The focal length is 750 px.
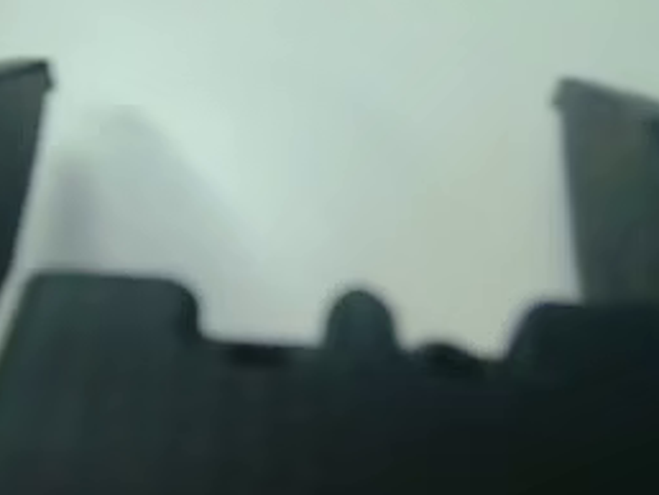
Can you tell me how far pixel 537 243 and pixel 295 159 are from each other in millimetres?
41

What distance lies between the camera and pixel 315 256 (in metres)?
0.120

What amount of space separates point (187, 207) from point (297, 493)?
0.261 ft

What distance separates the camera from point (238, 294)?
118 millimetres

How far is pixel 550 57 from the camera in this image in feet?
0.433

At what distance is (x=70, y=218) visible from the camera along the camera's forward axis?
0.392 ft

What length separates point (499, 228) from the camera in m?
0.122

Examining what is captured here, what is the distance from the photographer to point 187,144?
12.4 centimetres

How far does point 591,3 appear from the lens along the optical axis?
0.135m

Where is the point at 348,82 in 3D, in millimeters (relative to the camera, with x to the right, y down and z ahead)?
(3, -29, 129)

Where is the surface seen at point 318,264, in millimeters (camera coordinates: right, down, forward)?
(-2, 3, 120)

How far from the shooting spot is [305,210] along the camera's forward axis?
0.122m

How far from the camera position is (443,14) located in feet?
0.438

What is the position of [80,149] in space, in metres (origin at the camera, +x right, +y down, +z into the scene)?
(-0.041, -0.016, 0.123)
